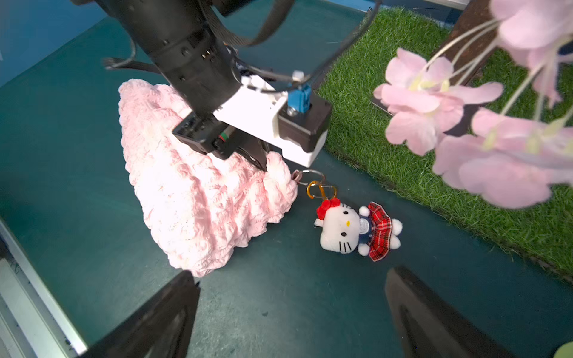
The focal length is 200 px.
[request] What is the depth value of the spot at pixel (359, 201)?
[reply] 287 mm
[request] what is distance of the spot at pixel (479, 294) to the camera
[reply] 231 mm
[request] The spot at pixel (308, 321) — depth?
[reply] 233 mm
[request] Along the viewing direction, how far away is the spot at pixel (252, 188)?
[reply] 243 mm
